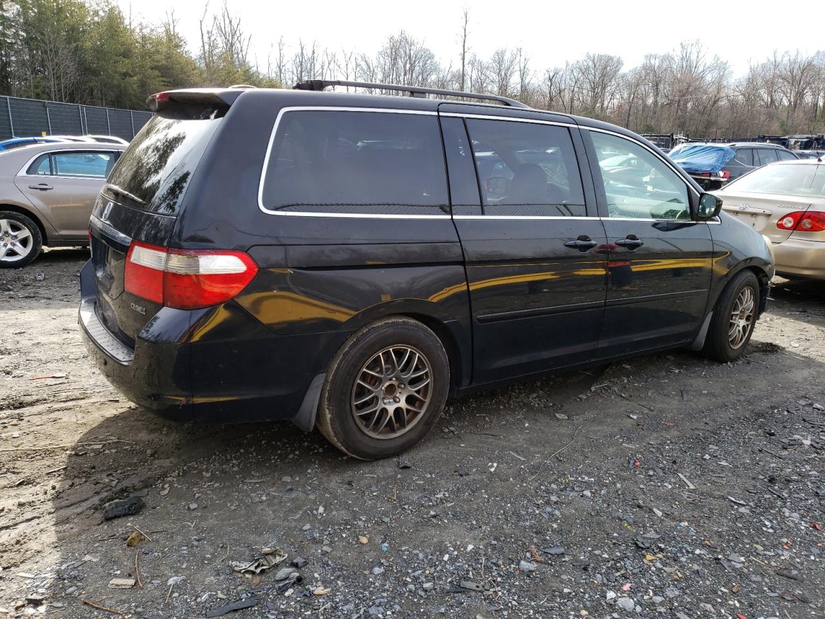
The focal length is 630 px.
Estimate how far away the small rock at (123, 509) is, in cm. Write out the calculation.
Endpoints: (102, 512), (144, 503)
Actual size ≈ 19.4 cm
Size in pixels = √((144 − 102)² + (512 − 503)²) = 43 px
Depth = focal length × actual size ÷ size in pixels = 630 × 19.4 ÷ 43 = 284.2 cm
